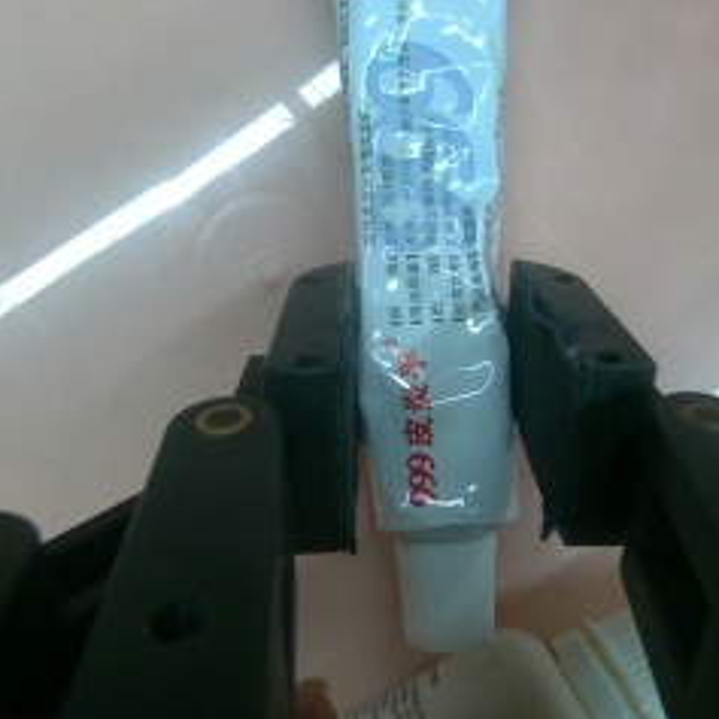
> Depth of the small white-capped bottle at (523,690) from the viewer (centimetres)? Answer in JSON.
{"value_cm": 9.2}
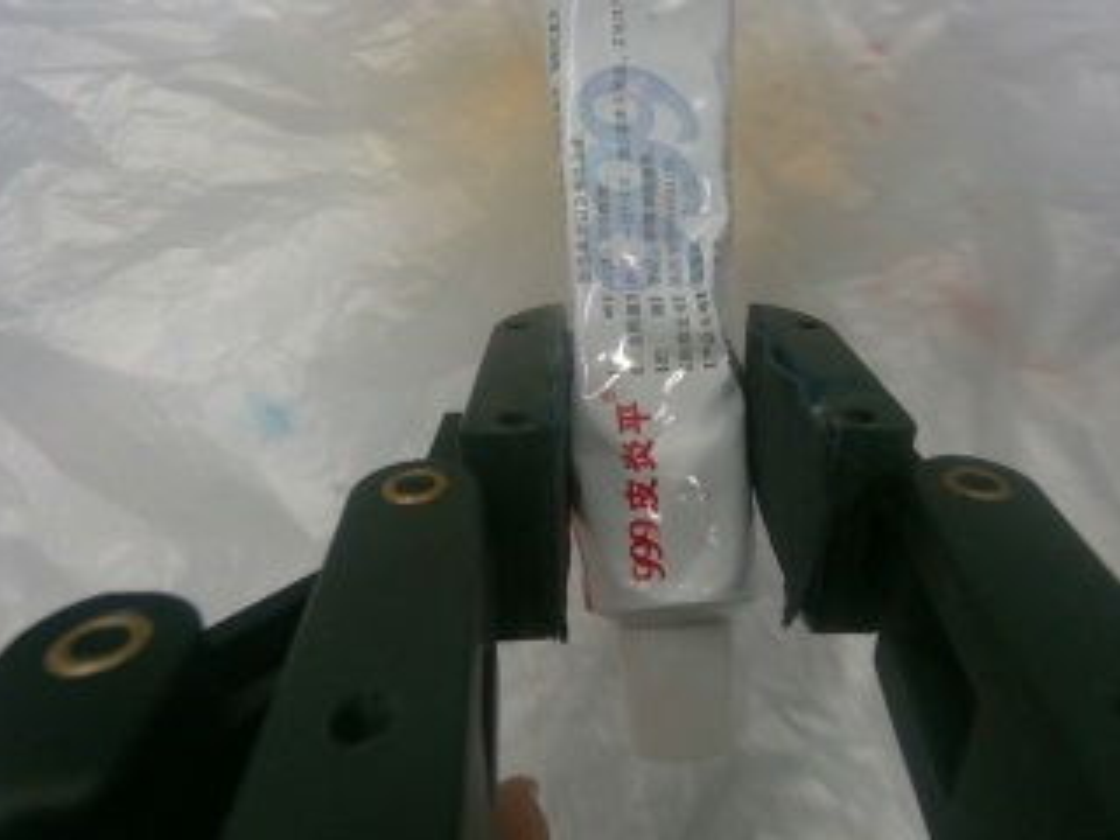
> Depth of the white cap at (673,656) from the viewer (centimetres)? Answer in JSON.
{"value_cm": 9.2}
